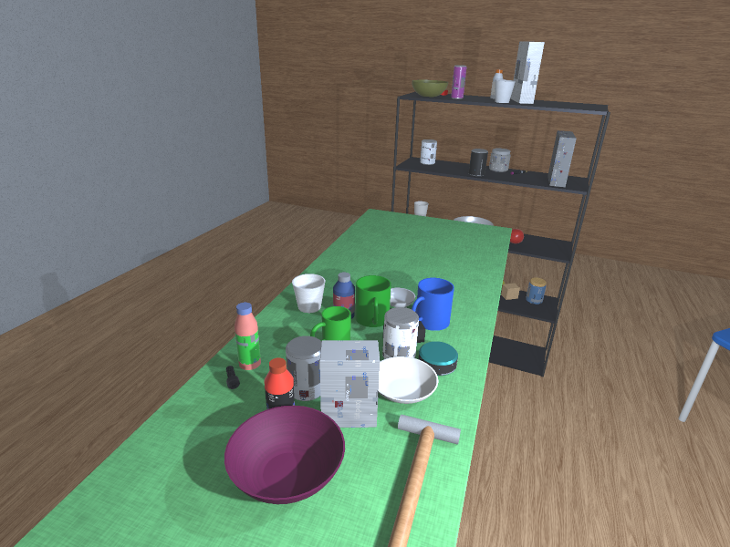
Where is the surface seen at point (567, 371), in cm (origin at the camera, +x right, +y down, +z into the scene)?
(104.4, 50.7, 240.7)

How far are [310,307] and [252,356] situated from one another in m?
0.252

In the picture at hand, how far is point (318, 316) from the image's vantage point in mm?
1196

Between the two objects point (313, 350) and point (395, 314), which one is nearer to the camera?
point (313, 350)

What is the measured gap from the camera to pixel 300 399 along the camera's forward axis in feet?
2.999

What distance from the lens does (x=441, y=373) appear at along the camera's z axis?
992 mm

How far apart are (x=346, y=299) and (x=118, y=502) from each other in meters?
0.623

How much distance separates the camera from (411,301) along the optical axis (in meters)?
1.229

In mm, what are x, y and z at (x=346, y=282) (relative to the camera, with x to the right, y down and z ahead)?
(-46, 21, 1148)

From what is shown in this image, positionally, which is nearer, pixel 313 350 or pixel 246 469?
pixel 246 469

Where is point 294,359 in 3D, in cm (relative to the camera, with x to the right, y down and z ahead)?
(-13.3, 16.2, 87.3)

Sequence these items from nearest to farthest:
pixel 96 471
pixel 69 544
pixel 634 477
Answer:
pixel 69 544
pixel 96 471
pixel 634 477

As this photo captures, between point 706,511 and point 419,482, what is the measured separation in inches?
63.37

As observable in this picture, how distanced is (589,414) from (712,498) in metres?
0.513

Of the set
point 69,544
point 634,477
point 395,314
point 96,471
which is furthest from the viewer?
point 634,477

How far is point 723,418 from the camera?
2.129 metres

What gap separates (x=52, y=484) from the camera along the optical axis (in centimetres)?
173.5

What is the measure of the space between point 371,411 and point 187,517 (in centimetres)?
33.5

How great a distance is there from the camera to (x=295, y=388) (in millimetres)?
906

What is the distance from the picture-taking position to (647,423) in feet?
6.862

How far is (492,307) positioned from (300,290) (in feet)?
1.693

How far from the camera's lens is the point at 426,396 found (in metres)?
0.894
